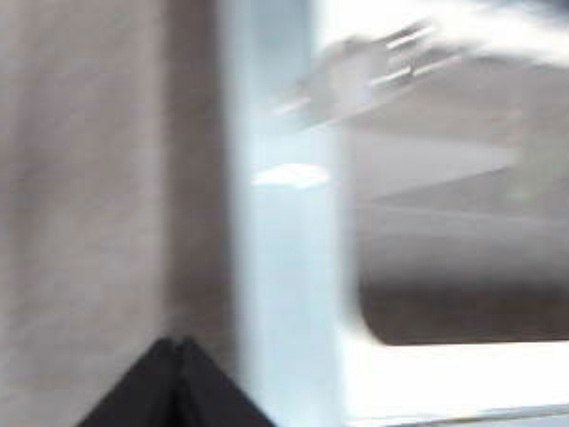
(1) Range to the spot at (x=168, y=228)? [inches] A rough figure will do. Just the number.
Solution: 10
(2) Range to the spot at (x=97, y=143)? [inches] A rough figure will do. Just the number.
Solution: 10
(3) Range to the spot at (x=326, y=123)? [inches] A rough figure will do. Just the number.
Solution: 9
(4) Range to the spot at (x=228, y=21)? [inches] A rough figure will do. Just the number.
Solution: 8
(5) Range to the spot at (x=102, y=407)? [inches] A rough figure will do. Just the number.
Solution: 4
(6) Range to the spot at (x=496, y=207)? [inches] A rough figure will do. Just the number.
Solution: 13
